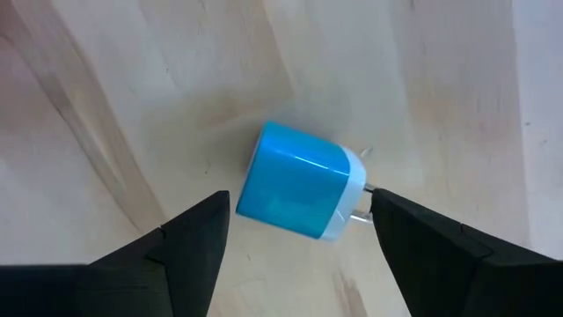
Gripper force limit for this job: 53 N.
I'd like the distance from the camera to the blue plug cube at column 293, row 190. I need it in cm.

10.1 cm

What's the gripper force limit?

53 N

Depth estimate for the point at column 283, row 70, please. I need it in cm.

11.7 cm

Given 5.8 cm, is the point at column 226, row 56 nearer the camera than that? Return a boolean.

False

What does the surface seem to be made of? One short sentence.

It seems to be made of light-coloured wood.

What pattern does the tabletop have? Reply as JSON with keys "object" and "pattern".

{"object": "tabletop", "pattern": "wood grain"}

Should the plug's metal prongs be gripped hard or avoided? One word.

Avoided

